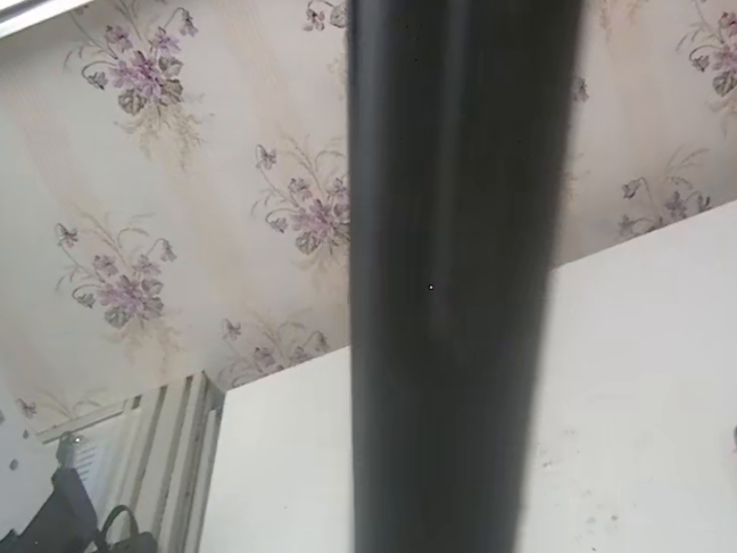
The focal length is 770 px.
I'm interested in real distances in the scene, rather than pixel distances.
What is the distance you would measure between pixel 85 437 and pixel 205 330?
157 mm

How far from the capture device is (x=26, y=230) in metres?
0.77

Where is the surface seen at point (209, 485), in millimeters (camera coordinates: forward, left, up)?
(684, 136, -166)

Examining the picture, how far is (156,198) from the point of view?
76.4cm

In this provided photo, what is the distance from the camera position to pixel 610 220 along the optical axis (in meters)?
0.82

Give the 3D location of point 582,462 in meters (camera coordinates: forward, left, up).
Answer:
(0.550, -0.154, -0.121)

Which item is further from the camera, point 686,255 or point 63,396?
point 63,396

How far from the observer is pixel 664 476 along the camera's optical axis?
515 mm

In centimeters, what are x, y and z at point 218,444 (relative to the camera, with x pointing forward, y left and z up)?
(72.8, 13.7, -14.2)

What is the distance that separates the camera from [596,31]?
0.73 metres

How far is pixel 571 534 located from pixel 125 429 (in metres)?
0.48

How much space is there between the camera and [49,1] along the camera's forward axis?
2.115 ft

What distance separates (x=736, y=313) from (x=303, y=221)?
41.1 centimetres

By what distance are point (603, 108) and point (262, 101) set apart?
13.50 inches

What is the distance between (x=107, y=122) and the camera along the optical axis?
2.386 feet

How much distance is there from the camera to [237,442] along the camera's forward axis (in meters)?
0.72

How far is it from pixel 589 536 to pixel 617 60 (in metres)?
0.44

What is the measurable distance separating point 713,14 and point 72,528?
2.283 feet

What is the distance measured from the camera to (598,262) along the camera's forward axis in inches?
29.27
